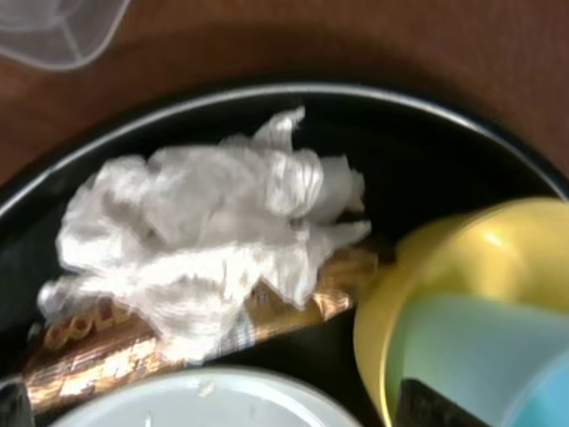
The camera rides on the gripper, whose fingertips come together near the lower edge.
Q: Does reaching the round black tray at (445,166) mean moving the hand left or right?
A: right
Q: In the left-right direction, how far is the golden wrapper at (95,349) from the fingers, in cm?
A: left by 4.4 cm
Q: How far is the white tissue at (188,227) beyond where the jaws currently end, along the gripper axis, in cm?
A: 7.6 cm
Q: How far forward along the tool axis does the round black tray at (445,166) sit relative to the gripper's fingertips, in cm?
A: 13.6 cm
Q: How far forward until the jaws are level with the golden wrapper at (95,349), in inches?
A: 2.8 in
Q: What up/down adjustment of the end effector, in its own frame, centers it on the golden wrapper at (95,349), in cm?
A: down by 4.3 cm
